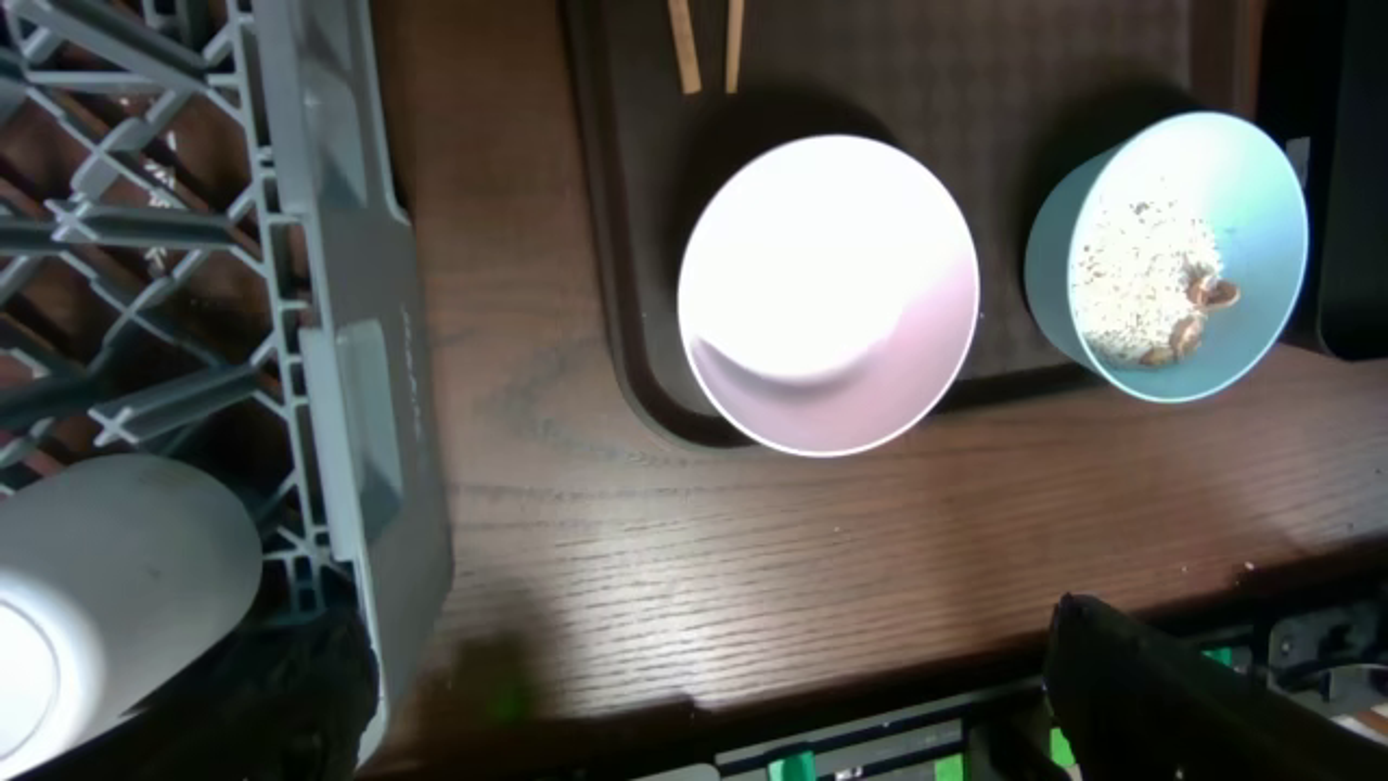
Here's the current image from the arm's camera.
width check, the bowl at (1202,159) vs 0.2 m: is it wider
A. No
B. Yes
A
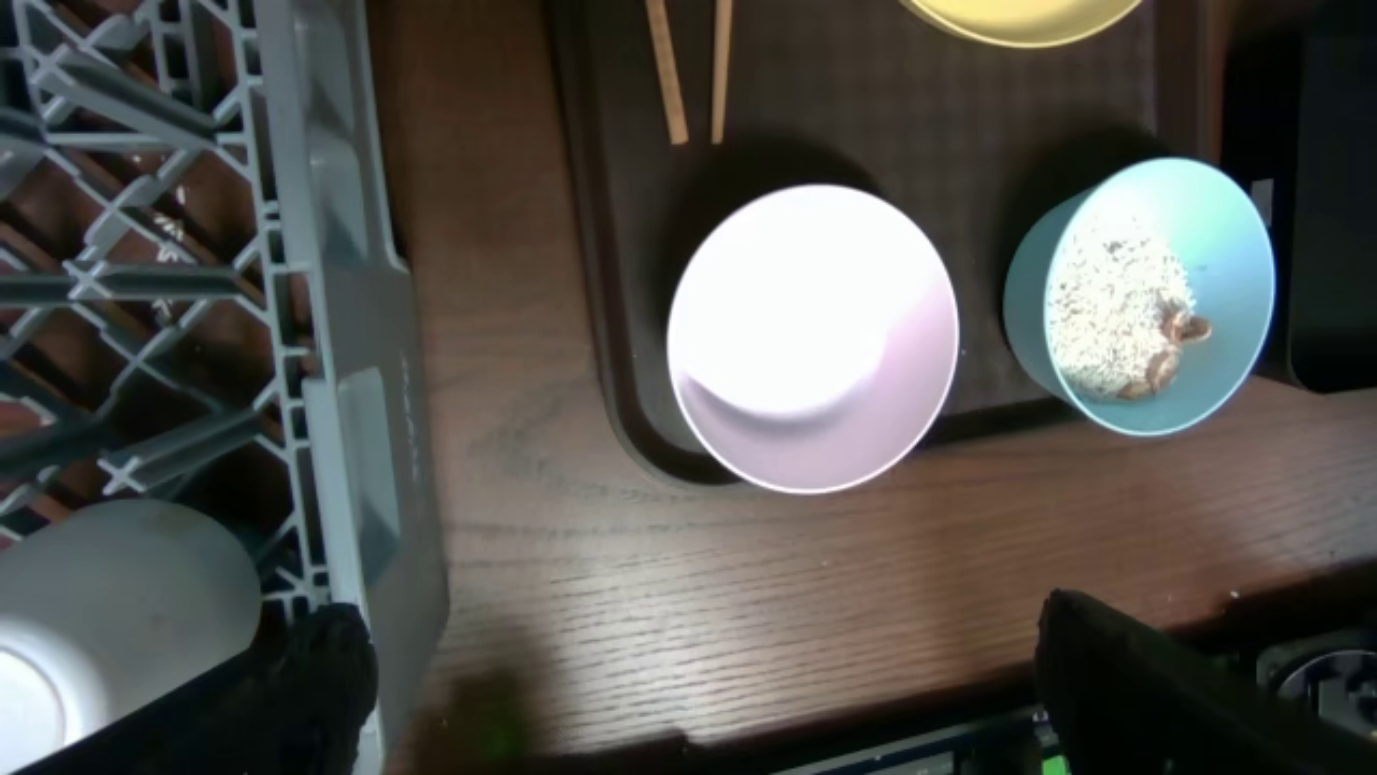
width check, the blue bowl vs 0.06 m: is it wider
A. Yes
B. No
A
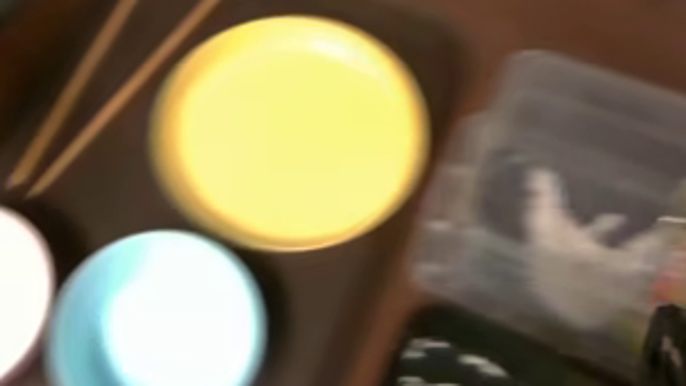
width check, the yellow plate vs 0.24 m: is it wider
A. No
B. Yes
A
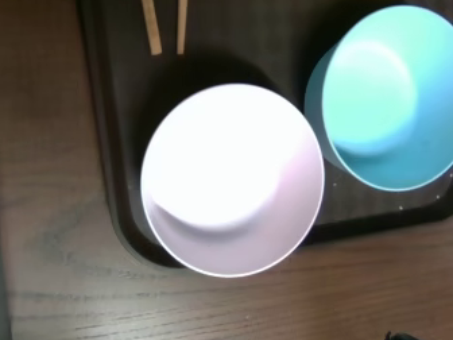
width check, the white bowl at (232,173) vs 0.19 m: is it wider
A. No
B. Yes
A
